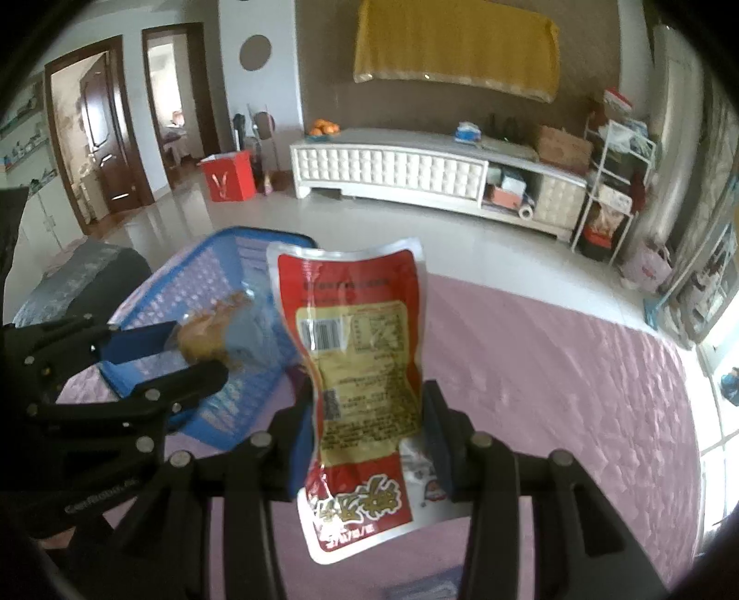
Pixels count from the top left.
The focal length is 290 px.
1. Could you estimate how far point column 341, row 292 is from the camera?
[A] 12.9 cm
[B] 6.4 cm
A
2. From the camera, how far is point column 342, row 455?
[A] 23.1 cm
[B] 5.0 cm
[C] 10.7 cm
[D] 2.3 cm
C
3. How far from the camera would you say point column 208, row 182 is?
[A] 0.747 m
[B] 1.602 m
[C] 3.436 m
B
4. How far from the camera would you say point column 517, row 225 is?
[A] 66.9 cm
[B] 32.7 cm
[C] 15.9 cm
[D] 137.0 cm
D
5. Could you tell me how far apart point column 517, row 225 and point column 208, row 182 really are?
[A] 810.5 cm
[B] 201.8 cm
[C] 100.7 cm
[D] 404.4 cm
B
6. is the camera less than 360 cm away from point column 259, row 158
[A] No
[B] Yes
B
